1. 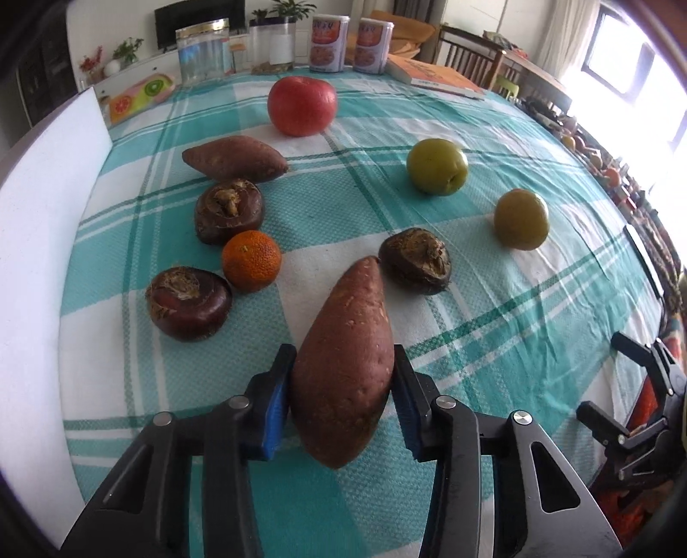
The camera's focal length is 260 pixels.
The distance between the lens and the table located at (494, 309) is fifteen centimetres.
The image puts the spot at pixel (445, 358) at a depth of thirteen centimetres.
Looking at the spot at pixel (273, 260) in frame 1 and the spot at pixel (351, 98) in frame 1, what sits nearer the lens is the spot at pixel (273, 260) in frame 1.
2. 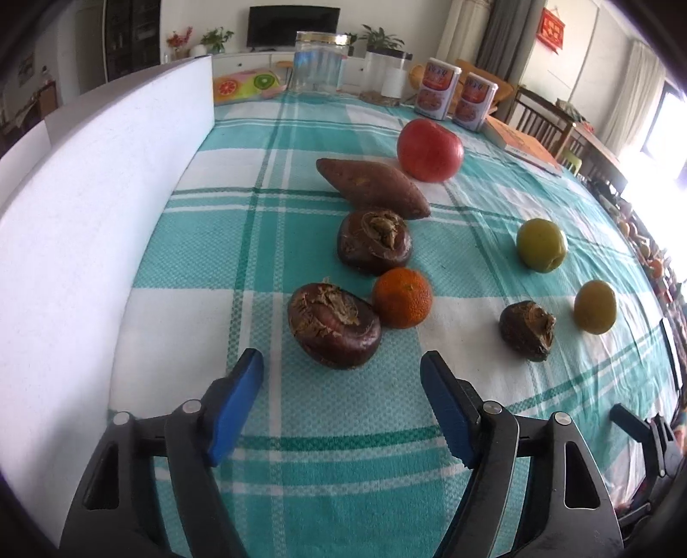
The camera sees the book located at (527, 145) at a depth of forty-one centimetres.
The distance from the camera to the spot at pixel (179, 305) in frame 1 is eleven centimetres.
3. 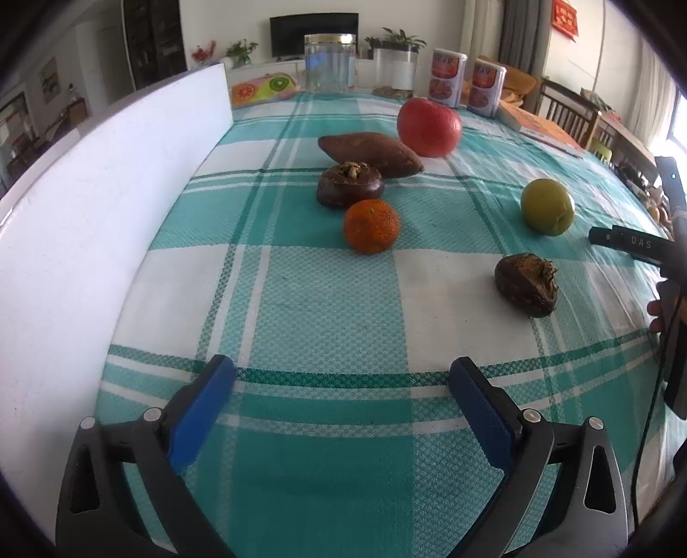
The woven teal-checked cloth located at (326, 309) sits thirteen centimetres from the camera.
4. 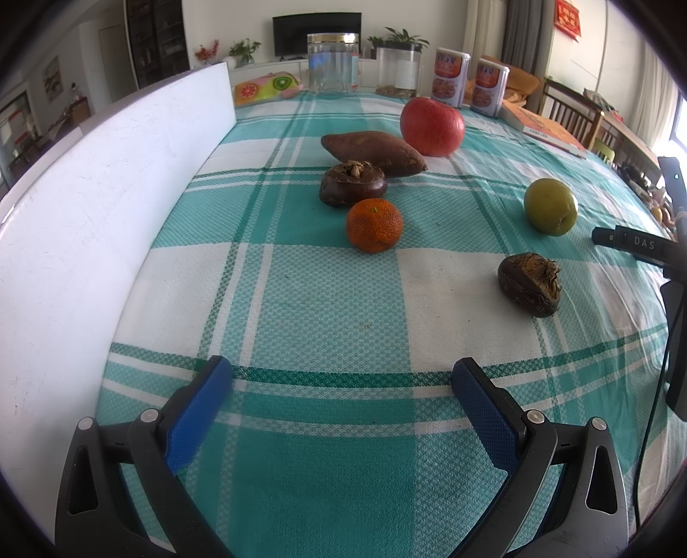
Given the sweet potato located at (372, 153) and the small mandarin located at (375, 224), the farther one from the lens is the sweet potato.
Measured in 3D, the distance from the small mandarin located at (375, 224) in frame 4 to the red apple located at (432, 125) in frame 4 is fifteen centimetres.
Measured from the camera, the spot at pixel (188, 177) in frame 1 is nineteen centimetres away.
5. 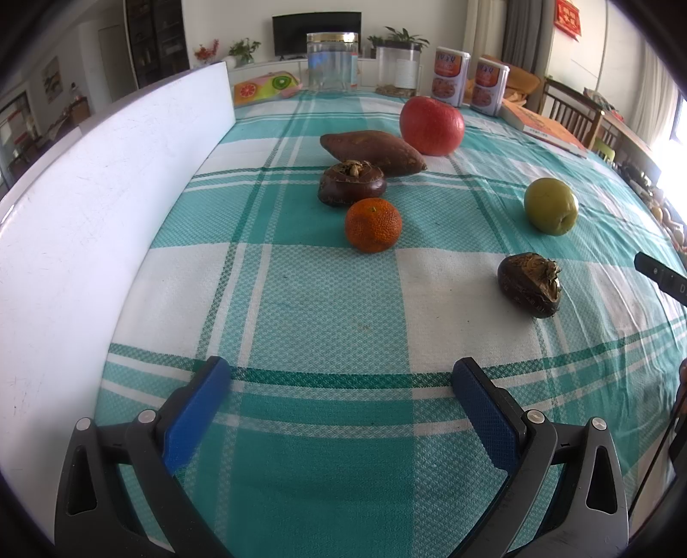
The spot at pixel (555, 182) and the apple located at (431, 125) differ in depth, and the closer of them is the spot at pixel (555, 182).
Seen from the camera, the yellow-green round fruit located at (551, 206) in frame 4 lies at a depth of fifteen centimetres.
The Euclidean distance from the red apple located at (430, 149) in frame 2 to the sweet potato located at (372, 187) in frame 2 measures nine centimetres.
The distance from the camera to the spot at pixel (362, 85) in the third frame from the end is forty-one centimetres.
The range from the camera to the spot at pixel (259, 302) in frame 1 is fourteen centimetres.
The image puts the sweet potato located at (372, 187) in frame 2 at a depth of eighteen centimetres.
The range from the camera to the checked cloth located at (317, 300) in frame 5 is thirteen centimetres.
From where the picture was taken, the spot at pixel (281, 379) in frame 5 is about eleven centimetres away.
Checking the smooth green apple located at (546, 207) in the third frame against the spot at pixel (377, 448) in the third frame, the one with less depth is the spot at pixel (377, 448) in the third frame.
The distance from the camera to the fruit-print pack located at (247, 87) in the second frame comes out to thirty-one centimetres.
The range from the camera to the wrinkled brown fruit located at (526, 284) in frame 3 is eleven centimetres.
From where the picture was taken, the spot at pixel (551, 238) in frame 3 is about seventeen centimetres away.
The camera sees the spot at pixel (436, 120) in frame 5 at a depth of twenty centimetres.
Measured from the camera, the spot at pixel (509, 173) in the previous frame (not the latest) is twenty-three centimetres away.
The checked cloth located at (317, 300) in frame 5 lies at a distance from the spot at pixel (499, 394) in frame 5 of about nine centimetres.
